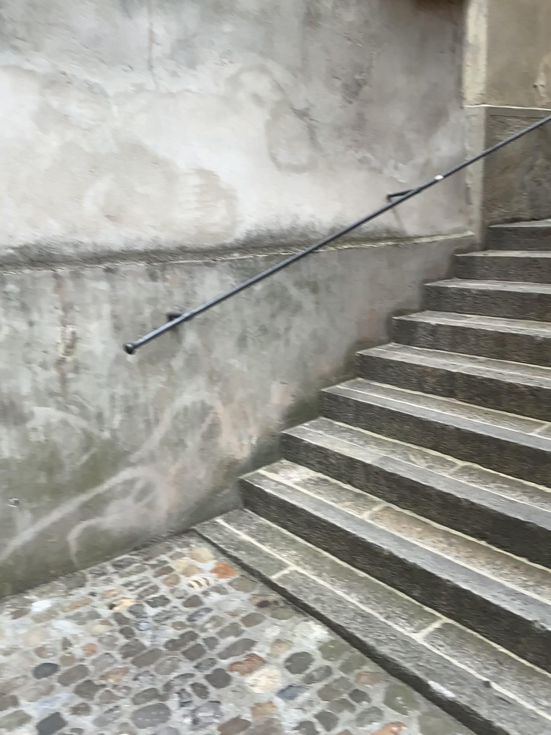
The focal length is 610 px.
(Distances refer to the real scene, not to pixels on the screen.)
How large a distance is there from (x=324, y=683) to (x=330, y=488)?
38.7 inches

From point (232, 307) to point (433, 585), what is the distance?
1.60 meters

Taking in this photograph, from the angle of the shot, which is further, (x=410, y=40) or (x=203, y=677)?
(x=410, y=40)

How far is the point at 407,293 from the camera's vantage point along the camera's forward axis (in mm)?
3857

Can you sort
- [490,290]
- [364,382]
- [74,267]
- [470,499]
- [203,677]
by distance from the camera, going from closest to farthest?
1. [203,677]
2. [470,499]
3. [74,267]
4. [364,382]
5. [490,290]

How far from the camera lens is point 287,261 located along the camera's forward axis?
3.28m

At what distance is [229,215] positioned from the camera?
309 cm

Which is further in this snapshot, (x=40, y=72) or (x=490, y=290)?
(x=490, y=290)

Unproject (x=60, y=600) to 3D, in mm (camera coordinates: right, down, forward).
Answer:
(-838, 942, 2400)

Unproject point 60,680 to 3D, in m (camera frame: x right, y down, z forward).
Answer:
(-0.70, 1.04, 2.00)

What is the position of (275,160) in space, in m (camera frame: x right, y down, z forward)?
(0.01, -1.06, 3.26)

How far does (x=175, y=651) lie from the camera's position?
83.7 inches

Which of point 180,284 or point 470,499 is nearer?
point 470,499

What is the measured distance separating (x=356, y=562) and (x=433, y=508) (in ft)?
1.27

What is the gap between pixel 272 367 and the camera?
3275 millimetres

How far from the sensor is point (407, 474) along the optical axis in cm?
264

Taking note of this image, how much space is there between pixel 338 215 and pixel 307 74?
774 mm

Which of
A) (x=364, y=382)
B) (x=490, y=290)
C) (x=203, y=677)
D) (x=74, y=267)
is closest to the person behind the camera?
(x=203, y=677)

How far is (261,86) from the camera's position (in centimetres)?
317

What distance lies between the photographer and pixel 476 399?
116 inches

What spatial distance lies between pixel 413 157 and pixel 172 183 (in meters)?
1.74

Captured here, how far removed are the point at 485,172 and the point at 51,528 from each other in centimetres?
350

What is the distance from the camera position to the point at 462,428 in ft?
9.09
